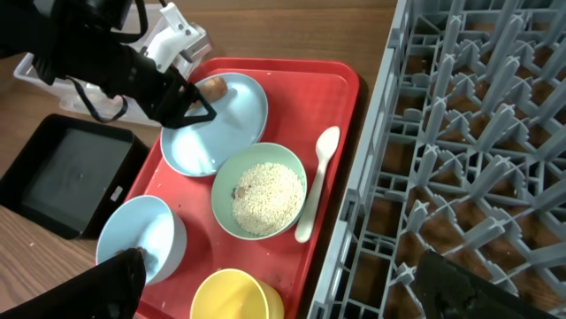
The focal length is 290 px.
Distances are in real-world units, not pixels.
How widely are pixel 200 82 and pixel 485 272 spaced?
437 millimetres

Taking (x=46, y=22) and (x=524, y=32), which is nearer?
(x=46, y=22)

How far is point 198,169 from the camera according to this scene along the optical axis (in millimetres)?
428

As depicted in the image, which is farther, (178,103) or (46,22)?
(178,103)

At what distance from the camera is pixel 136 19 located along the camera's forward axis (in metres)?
0.530

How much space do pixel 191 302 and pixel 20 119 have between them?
2.077ft

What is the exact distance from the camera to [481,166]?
0.297 metres

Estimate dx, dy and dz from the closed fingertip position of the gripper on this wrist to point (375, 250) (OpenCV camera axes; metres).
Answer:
(0.099, 0.061, 0.203)

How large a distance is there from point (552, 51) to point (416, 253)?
11.27 inches

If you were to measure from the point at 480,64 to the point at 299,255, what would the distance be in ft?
1.025

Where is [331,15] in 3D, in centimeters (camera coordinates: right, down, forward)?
(8.7, -24.3, 48.6)

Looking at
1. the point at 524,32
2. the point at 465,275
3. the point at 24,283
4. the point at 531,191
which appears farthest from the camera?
the point at 24,283

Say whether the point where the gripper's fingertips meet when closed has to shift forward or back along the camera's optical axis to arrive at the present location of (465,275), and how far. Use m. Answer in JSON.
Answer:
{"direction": "back", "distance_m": 0.022}

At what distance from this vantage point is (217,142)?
1.440ft

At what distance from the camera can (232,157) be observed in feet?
1.202

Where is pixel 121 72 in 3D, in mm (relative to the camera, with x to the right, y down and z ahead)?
(-176, -95, 315)

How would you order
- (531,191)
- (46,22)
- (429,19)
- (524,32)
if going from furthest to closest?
(429,19) > (524,32) > (531,191) > (46,22)

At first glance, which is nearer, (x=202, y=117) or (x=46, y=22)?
(x=46, y=22)

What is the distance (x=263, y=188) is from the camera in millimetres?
367

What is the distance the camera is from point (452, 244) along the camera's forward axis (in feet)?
0.941

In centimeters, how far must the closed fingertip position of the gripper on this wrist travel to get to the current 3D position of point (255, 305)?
26.1

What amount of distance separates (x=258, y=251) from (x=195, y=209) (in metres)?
0.114

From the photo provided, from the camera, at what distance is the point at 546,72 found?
31.4cm

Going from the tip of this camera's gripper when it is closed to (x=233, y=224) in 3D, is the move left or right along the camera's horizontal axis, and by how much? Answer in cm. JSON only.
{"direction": "left", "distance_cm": 5.6}

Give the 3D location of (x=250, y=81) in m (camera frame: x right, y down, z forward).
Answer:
(-0.045, -0.119, 0.442)

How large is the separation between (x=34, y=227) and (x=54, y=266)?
0.101 meters

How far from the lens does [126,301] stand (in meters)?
0.085
